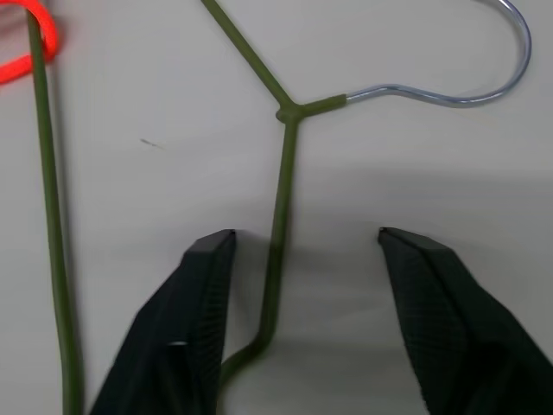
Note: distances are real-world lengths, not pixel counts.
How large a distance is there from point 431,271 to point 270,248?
0.044 m

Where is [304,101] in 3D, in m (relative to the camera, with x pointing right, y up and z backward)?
(0.010, 0.035, -0.111)

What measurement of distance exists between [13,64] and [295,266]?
12.0cm

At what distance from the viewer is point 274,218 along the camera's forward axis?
0.100 meters

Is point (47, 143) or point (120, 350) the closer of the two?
point (120, 350)

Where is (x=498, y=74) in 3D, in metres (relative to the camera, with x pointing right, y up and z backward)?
(0.073, 0.043, -0.110)

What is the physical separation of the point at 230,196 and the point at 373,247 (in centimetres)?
4.6

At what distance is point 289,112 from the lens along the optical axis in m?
0.108

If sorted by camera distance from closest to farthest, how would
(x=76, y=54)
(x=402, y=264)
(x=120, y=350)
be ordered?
(x=120, y=350)
(x=402, y=264)
(x=76, y=54)

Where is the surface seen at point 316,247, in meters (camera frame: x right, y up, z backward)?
(0.013, -0.012, -0.099)

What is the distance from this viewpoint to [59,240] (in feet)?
0.339

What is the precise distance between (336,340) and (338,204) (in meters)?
0.039

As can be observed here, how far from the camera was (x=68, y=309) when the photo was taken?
0.099 meters

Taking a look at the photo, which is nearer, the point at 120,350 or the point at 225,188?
the point at 120,350

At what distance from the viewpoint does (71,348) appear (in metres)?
0.096

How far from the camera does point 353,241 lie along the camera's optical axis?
100 mm

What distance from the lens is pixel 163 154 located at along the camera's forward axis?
0.112m

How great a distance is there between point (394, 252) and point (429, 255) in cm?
1.7

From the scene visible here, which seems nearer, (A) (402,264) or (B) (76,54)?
(A) (402,264)

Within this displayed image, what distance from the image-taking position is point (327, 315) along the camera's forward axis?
9.8 cm

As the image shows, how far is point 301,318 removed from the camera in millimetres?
98

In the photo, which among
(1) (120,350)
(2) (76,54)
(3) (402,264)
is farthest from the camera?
(2) (76,54)

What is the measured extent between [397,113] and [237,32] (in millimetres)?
61
